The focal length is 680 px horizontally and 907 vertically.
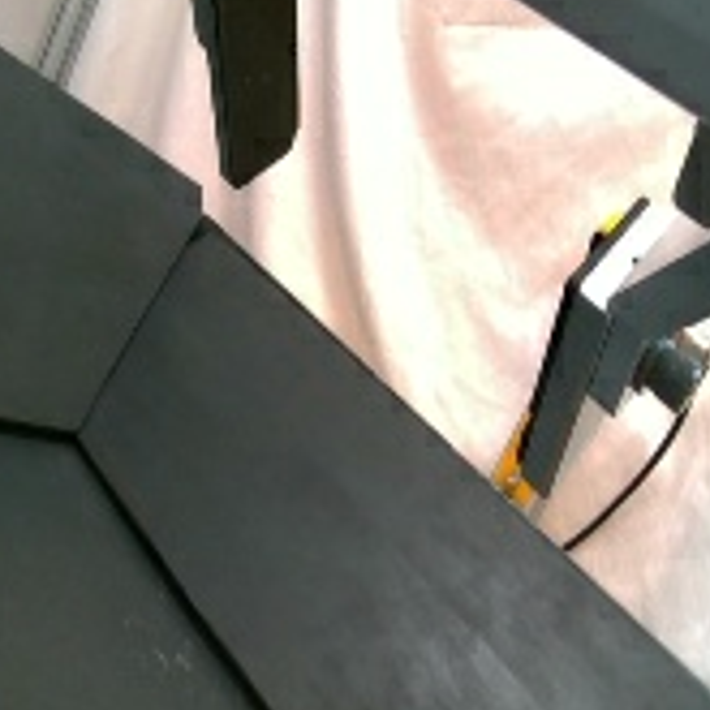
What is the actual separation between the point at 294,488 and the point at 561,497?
0.230m

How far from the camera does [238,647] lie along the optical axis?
1.328 ft

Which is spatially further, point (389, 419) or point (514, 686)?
point (389, 419)

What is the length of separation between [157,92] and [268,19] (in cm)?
79.4

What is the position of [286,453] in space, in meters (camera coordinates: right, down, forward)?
(-0.051, 0.055, 0.493)

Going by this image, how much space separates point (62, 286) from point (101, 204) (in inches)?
2.72

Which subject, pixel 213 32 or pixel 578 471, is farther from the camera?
pixel 578 471

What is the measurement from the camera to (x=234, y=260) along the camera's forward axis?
24.44 inches

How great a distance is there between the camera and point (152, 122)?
85.8 centimetres

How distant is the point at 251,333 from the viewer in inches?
22.40

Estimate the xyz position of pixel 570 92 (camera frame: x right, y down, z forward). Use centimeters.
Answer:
(19.7, -18.0, 63.3)

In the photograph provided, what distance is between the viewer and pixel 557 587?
43.7cm

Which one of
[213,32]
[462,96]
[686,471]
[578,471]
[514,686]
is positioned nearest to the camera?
[213,32]

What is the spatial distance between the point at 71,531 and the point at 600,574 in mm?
388

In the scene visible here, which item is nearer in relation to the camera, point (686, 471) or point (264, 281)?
point (686, 471)

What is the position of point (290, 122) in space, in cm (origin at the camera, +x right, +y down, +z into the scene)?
(-1.4, -3.8, 14.9)

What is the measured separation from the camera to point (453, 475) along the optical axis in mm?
486

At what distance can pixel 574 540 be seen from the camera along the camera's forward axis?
0.544 meters

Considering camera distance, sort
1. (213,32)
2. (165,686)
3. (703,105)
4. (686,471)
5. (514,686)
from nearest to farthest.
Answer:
(703,105), (213,32), (165,686), (514,686), (686,471)

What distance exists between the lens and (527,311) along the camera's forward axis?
0.614m

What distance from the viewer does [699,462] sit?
495 millimetres

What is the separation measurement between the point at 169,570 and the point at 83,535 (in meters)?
0.057

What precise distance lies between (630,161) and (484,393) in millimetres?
197
